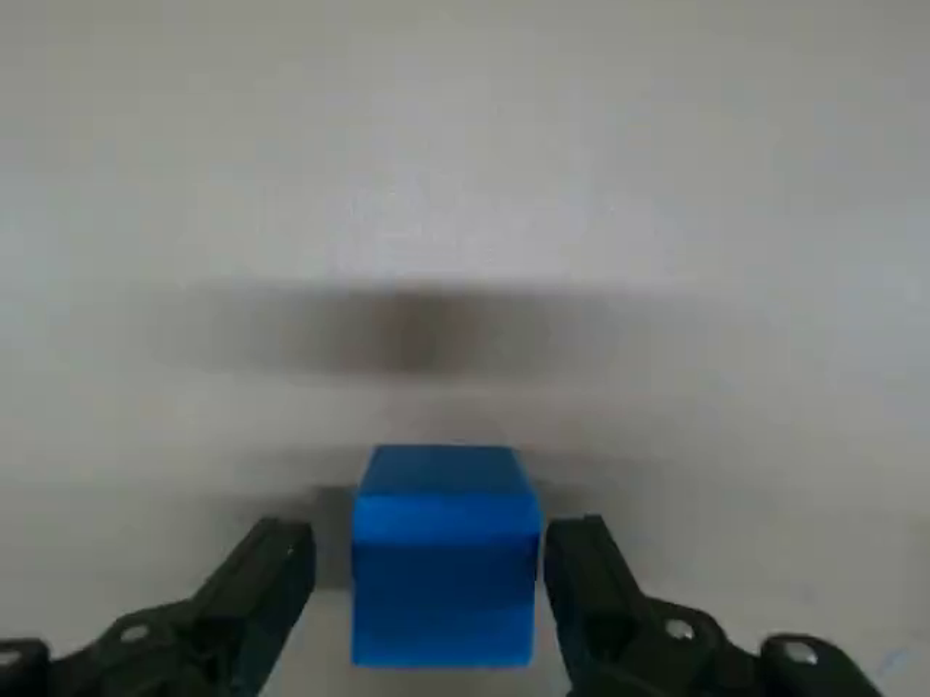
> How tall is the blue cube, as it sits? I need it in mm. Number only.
50
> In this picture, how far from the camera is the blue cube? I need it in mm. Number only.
145
